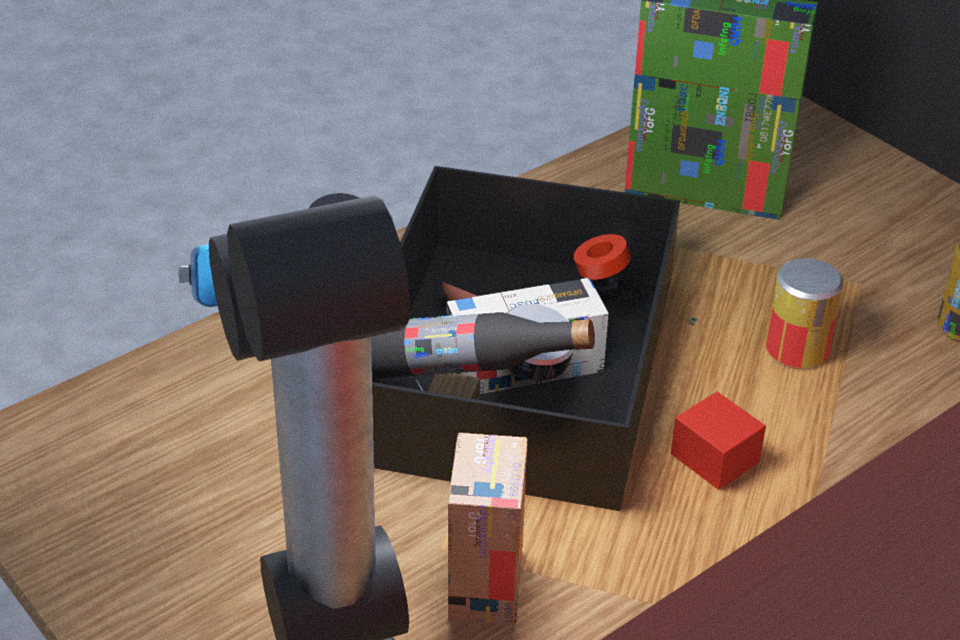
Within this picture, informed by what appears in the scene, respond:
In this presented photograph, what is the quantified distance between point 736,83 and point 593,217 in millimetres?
245

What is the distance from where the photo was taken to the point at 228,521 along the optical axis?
160.7 cm

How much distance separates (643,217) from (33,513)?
2.544 ft

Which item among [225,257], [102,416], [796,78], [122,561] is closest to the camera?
[225,257]

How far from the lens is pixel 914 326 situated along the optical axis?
186.1 cm

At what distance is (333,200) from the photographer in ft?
6.011

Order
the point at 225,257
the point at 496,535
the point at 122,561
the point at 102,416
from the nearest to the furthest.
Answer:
the point at 225,257, the point at 496,535, the point at 122,561, the point at 102,416

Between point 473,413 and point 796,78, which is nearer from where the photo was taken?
point 473,413

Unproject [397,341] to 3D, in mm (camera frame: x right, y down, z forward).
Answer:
(-85, 22, 1616)

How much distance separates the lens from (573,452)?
158.6cm

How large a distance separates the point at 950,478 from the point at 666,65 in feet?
3.604

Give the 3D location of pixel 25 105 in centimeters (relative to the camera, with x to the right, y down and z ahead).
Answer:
(-106.3, -50.2, 365.2)

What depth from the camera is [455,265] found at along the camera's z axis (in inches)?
76.22

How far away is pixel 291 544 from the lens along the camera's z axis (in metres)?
1.269

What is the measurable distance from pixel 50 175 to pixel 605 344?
6.643 feet

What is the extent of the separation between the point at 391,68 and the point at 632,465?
2.291 m

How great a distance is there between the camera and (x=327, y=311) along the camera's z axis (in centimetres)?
106.1

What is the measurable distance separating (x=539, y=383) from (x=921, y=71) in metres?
0.717

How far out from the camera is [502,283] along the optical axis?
1.910 metres

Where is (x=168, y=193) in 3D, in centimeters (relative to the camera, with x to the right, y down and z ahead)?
(-67.6, -27.4, 338.7)

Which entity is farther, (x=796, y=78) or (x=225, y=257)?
(x=796, y=78)

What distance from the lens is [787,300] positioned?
1745mm
